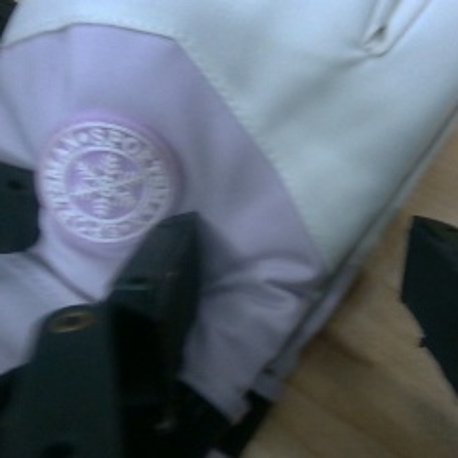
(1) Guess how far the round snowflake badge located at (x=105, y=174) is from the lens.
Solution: 88 mm.
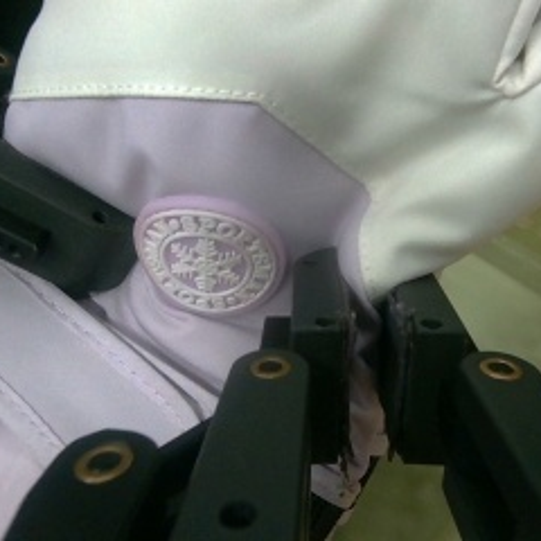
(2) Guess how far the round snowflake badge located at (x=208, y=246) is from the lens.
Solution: 89 mm.
